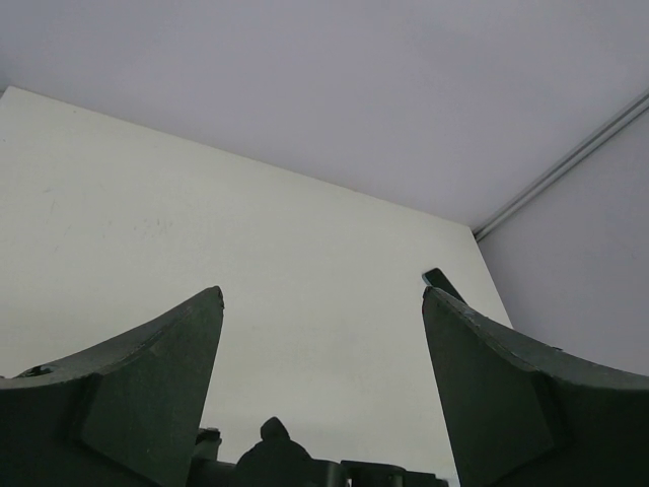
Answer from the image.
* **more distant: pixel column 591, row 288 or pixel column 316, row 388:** pixel column 591, row 288
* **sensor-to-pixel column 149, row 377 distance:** 8.8 centimetres
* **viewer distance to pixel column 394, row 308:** 80.6 centimetres
